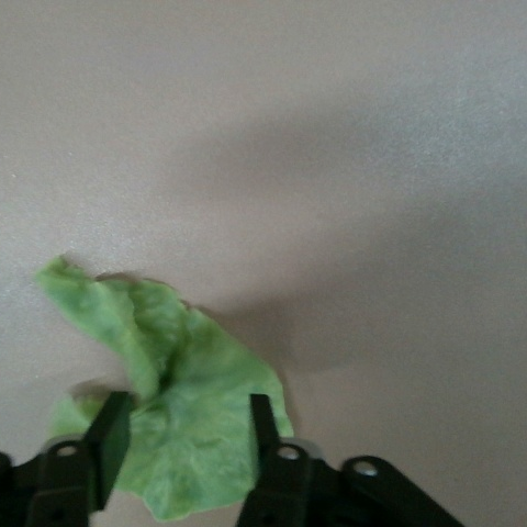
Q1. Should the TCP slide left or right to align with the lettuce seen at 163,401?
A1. left

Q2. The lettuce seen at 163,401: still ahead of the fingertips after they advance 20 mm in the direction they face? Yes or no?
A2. yes

